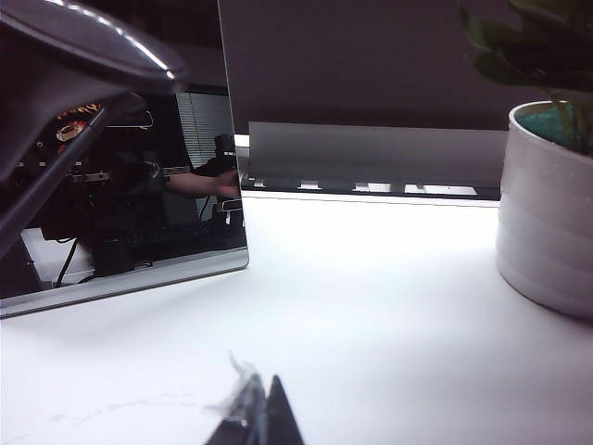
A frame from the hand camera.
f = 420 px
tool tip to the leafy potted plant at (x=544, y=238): 11.3 in.
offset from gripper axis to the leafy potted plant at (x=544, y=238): 7.2 in right, 3.2 in down.
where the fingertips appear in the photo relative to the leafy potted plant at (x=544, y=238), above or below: Below.
